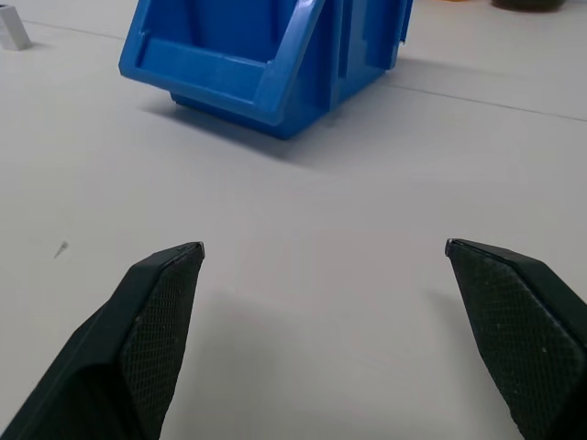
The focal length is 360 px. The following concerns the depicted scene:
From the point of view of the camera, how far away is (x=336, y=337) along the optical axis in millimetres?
112

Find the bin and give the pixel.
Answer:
[266,54]

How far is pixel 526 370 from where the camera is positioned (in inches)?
2.67

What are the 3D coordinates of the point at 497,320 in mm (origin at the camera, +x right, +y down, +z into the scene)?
(45, 22, 78)

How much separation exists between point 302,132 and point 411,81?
0.11 meters

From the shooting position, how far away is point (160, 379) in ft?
0.23

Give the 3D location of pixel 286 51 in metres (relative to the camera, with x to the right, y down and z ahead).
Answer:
(-0.001, -0.078, 0.167)

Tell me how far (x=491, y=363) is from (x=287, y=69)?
0.14m

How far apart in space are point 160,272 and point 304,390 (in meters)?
0.05

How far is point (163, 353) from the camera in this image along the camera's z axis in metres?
0.07

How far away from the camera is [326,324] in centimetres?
11.5

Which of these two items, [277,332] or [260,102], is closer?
[277,332]

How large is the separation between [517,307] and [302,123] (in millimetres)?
156

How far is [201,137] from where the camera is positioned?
21.2 cm

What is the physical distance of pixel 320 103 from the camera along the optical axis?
20.2cm

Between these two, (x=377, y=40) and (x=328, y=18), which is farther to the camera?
(x=377, y=40)

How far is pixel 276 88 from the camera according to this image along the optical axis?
168 mm

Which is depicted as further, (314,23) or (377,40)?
(377,40)
